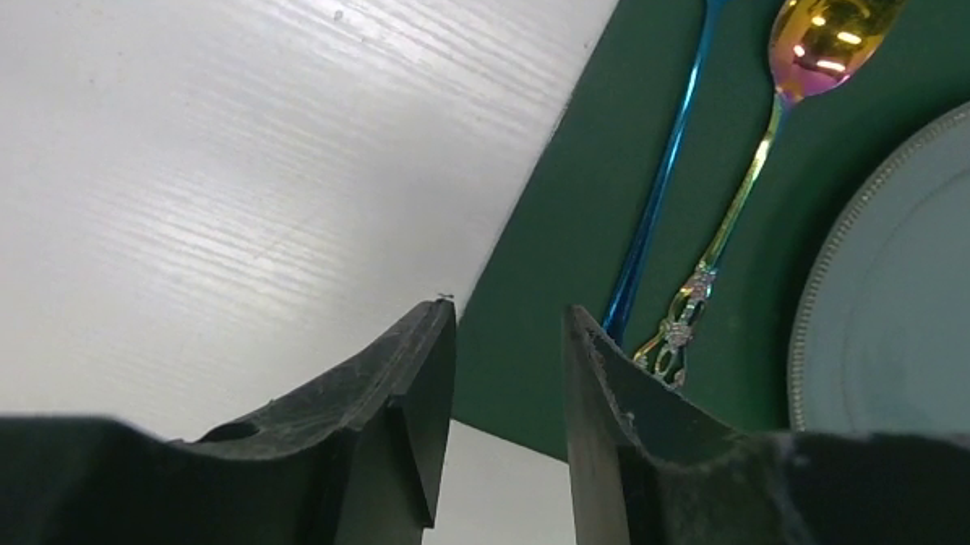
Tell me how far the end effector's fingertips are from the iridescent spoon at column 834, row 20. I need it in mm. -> Around 172 millimeters to the iridescent spoon at column 834, row 20.
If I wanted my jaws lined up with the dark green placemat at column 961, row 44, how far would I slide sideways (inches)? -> That's 7.3 inches right.
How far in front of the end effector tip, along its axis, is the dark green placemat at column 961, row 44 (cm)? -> 15.2 centimeters along the approach axis.
